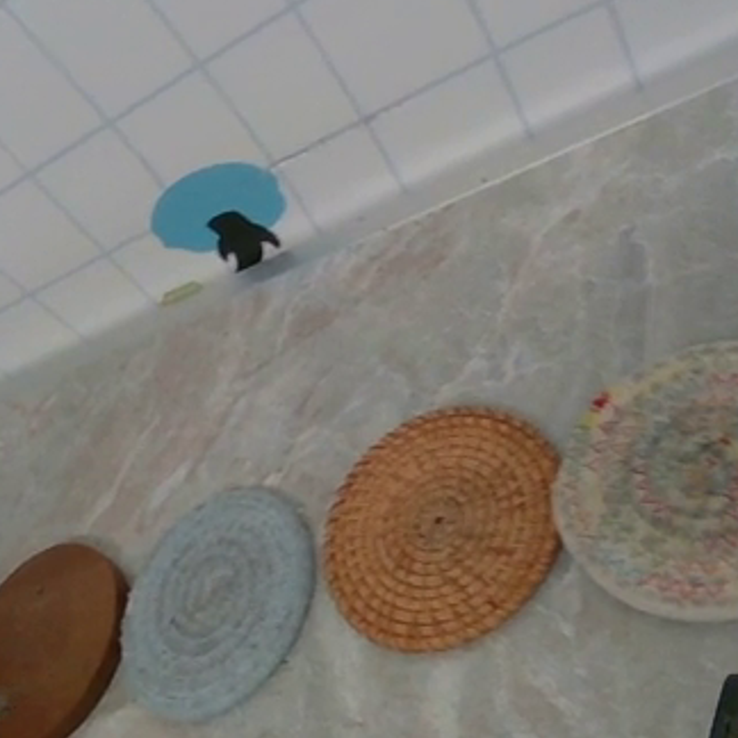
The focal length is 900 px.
Input: Is the tool center point of the end effector to the right of the patterned coaster at <714, 490>? Format: JSON
Output: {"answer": false}
Input: So in this frame, is the gripper off to the left or the right of the cork coaster at <440, 527>? Format: JSON
Output: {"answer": "left"}
